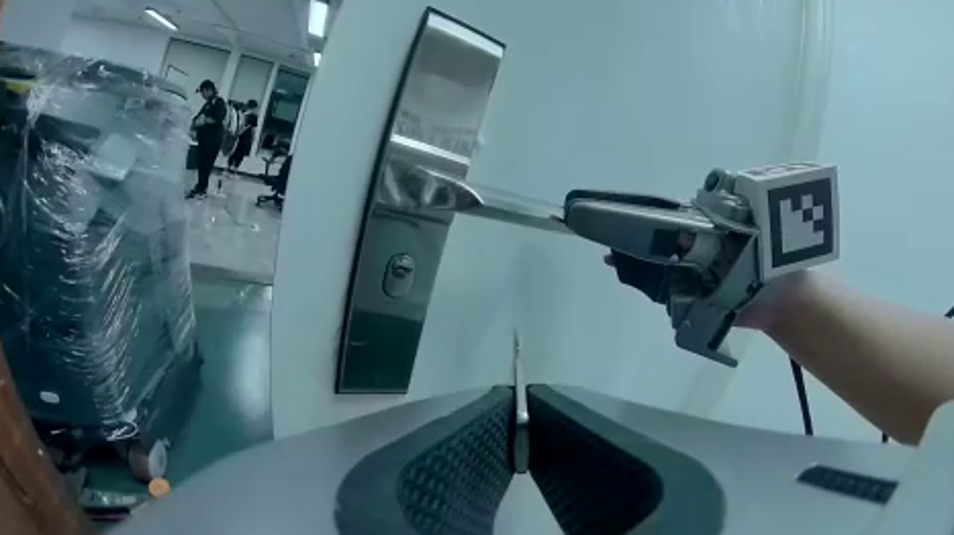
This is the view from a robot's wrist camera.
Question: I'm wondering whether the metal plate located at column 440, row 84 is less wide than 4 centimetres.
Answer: No.

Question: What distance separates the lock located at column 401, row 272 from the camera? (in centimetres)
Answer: That's 24 centimetres.

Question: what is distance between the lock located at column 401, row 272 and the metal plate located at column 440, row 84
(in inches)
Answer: Estimated: 6 inches.

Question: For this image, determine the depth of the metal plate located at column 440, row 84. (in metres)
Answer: 0.21 metres, roughly.

